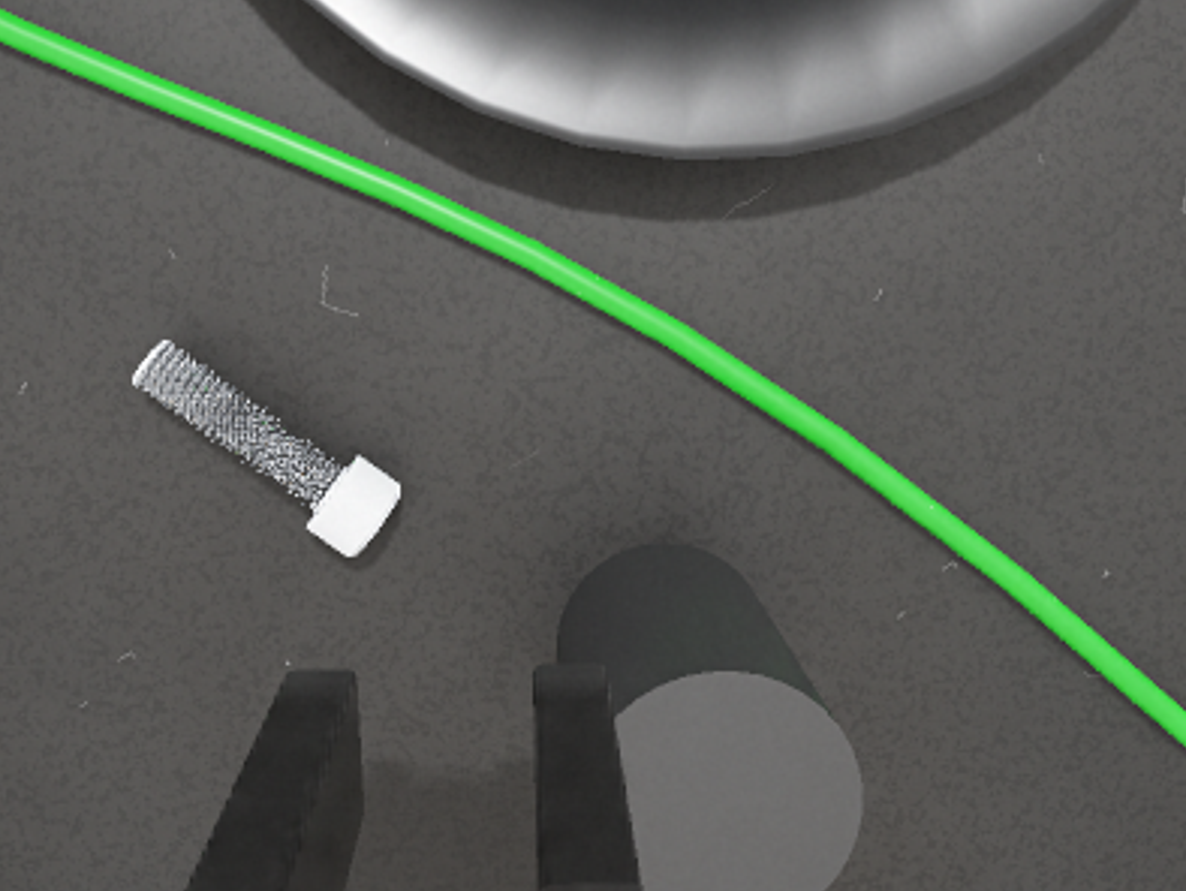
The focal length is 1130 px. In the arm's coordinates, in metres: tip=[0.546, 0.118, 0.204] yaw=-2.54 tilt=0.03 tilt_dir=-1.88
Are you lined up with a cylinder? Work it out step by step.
Cylinder: at (714, 741)
Spot straight below the gripper: (472, 466)
Gap right in the image ≈ 0.041 m
Gap up in the image ≈ -0.031 m
Image right, in the arm's axes = (cos(yaw), sin(yaw)) = (cos(-2.54), sin(-2.54)) = (-0.824, -0.566)
Image up, in the arm's axes = (-sin(yaw), cos(yaw)) = (0.566, -0.824)
Move = gap right × image right + gap up × image up = 0.041 × (-0.824, -0.566) + (-0.031) × (0.566, -0.824) = (-0.051, 0.002) m
Goal = tip + move = (0.546, 0.118) + (-0.051, 0.002) = (0.495, 0.120) m
Distance to move = √((-0.051)² + 0.002²) = 0.051 m
Lined up (within 0.02 m)? 0.051 ≥ 0.02, so no
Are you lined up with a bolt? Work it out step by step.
Bolt: at (236, 422)
Spot straight below the gripper: (472, 466)
Gap right in the image ≈ -0.048 m
Gap up in the image ≈ 0.015 m
Image right, in the arm's axes = (cos(yaw), sin(yaw)) = (cos(-2.54), sin(-2.54)) = (-0.824, -0.566)
Image up, in the arm's axes = (-sin(yaw), cos(yaw)) = (0.566, -0.824)
Move = gap right × image right + gap up × image up = -0.048 × (-0.824, -0.566) + 0.015 × (0.566, -0.824) = (0.048, 0.015) m
Goal = tip + move = (0.546, 0.118) + (0.048, 0.015) = (0.594, 0.133) m
Distance to move = √(0.048² + 0.015²) = 0.050 m
Lined up (within 0.02 m)? 0.050 ≥ 0.02, so no
